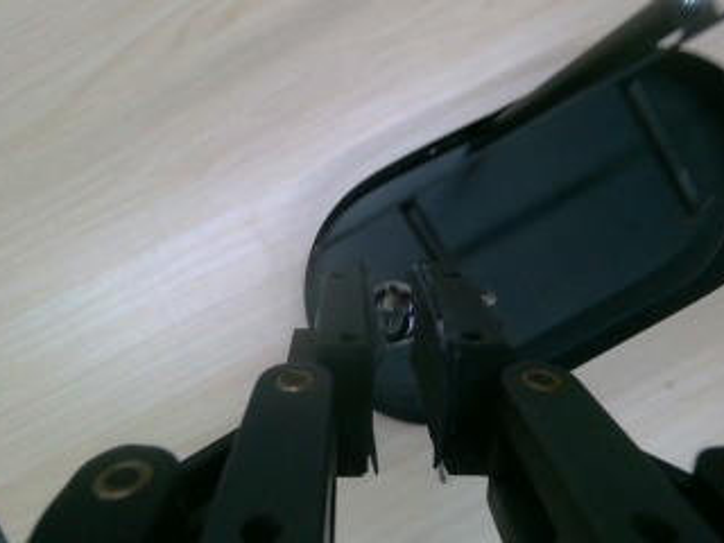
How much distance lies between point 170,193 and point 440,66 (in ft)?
0.607

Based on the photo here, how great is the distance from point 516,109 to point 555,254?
0.349ft

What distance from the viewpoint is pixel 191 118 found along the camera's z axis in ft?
0.970

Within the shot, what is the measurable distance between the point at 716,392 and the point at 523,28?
0.867 feet

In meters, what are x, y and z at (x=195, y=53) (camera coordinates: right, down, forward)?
(-0.102, -0.134, 0.296)

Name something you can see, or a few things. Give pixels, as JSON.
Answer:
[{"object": "metal ring", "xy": [397, 308]}]

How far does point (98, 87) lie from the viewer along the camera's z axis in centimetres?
29.1

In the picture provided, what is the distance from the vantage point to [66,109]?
0.289 metres

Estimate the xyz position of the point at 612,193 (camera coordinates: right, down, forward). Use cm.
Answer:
(15.7, -4.9, 31.5)

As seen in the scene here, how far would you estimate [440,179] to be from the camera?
1.004 ft

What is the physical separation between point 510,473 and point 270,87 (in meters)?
0.280

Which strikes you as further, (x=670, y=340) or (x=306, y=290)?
(x=670, y=340)

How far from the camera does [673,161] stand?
317 mm

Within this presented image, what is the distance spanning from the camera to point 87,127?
290 millimetres

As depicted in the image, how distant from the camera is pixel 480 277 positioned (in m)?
0.308

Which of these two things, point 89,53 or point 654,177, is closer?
point 89,53

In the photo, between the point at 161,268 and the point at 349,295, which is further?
the point at 161,268

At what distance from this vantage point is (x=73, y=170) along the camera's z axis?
0.949ft
